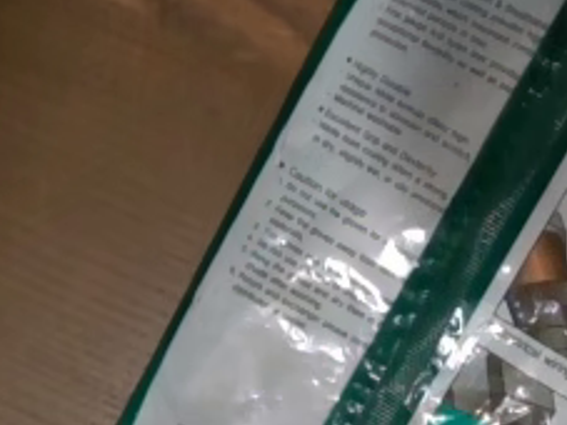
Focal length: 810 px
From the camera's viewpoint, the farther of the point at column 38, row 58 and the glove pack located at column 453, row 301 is the point at column 38, row 58.
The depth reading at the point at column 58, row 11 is 25cm.
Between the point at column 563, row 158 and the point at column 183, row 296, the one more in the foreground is the point at column 563, row 158.
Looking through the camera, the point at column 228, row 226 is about 23cm away.
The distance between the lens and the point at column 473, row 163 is 21cm.
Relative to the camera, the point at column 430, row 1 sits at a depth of 22cm.
